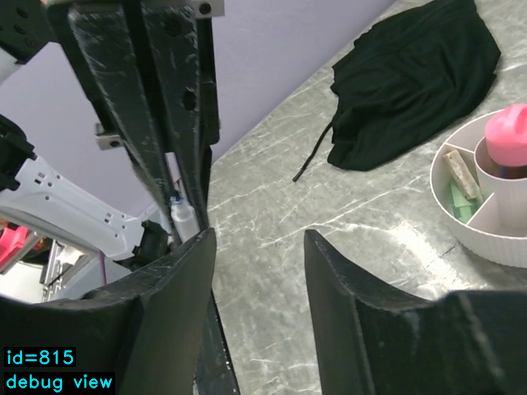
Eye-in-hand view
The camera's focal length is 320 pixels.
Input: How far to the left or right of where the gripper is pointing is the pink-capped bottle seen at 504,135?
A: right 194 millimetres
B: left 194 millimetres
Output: A: right 194 millimetres
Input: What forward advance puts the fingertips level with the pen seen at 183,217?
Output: 15 millimetres
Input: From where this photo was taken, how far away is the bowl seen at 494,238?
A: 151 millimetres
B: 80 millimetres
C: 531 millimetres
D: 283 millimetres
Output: D: 283 millimetres
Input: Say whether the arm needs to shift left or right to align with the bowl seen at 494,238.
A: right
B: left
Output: A: right
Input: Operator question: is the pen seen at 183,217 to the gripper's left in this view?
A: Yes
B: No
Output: A: Yes
